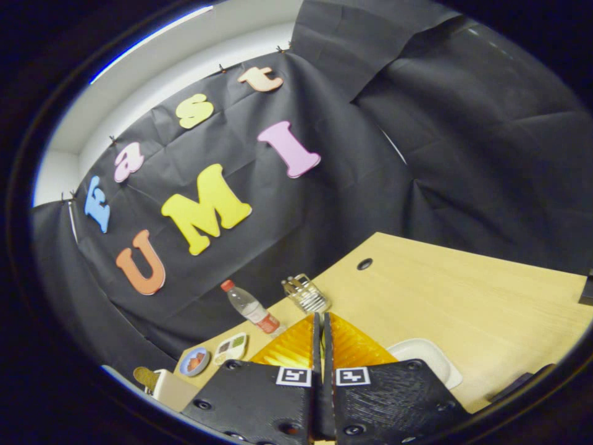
Operator: Which one is less deep in the scene, the spot at <269, 107> or the counter @ <454, 296>?
[A] the counter @ <454, 296>
[B] the spot at <269, 107>
Robot: [A] the counter @ <454, 296>
Operator: Tell me the distance from the viewpoint to the spot at <201, 141>.
[A] 31.3 in
[B] 58.8 in
Robot: [A] 31.3 in
Operator: Would the spot at <175, 267> be farther from the viewpoint than the spot at <396, 107>?
[A] Yes
[B] No
Robot: [A] Yes
Operator: how far the counter @ <454, 296> from the spot at <247, 226>
[A] 65.8 in
[B] 30.2 in
[C] 143.3 in
Robot: [B] 30.2 in
